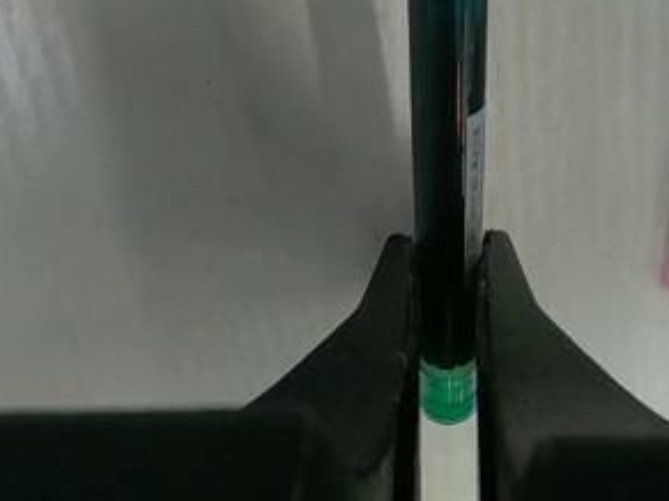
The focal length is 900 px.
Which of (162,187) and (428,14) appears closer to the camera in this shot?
(428,14)

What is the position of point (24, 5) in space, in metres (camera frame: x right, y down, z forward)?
(-0.041, -0.033, 0.124)

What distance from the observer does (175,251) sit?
14.5cm

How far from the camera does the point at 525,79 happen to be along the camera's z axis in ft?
0.47

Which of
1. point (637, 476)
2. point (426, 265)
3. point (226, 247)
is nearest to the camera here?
point (637, 476)

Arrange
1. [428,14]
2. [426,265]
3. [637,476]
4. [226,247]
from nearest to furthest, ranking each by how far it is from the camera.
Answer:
[637,476] < [428,14] < [426,265] < [226,247]

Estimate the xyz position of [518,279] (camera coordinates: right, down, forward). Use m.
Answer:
(0.025, 0.004, 0.121)

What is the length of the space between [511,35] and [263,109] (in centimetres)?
4.1

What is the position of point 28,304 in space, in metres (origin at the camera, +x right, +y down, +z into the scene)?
(-0.045, 0.008, 0.145)

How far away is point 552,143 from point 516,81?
1.4cm

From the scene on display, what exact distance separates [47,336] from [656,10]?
0.11 meters

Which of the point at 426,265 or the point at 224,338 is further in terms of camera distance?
the point at 224,338

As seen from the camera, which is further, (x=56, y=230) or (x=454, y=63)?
(x=56, y=230)

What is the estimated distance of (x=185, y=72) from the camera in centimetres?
13.2

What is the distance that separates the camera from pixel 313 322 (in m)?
0.16

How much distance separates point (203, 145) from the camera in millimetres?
138

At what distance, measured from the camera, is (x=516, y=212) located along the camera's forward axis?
6.05 inches

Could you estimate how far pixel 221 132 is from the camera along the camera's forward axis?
0.452 ft

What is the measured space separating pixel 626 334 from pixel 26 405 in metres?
0.11

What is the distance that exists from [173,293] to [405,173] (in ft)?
0.14

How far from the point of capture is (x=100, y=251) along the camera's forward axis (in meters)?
0.14

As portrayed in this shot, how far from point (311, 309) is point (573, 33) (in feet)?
0.21

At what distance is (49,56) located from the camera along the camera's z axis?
0.420 feet
